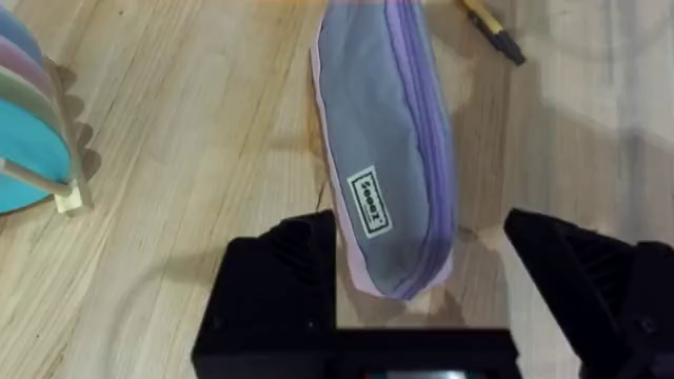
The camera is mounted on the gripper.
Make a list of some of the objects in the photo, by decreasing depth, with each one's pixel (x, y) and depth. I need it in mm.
yellow pen: [498, 37]; 327 mm
wooden rack: [73, 198]; 255 mm
turquoise round disc: [25, 140]; 214 mm
gray pencil case: [384, 118]; 211 mm

